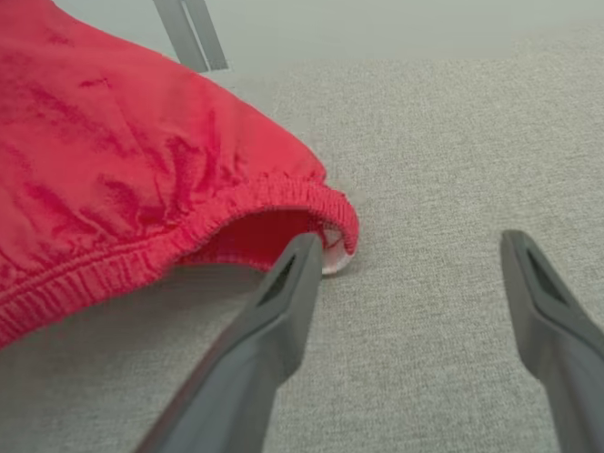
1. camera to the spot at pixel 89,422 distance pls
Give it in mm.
I'd say 196 mm.
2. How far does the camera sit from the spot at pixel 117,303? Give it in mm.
Roughly 233 mm from the viewpoint.
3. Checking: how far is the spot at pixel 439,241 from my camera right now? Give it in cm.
It's about 21 cm away.
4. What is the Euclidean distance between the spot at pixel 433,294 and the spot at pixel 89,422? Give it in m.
Somewhere around 0.15 m.
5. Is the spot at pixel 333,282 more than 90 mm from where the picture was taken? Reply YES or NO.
YES
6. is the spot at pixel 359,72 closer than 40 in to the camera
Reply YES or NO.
YES
